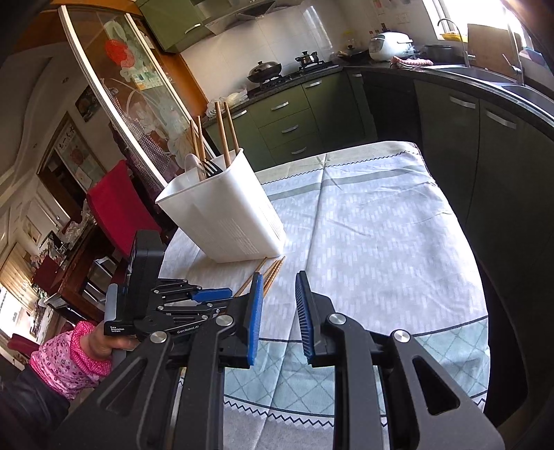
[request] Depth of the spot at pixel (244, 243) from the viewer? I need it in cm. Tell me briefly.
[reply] Estimated at 30.4 centimeters.
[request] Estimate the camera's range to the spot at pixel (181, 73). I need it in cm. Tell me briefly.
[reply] It's roughly 147.9 centimeters from the lens.
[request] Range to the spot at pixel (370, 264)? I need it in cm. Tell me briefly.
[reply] 24.4 centimeters, roughly.
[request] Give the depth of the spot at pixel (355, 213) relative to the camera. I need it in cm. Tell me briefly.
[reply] Estimated at 31.3 centimeters.
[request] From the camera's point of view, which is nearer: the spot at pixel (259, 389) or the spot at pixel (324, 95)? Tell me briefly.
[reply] the spot at pixel (259, 389)
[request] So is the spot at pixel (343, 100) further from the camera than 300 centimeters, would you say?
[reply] Nope.
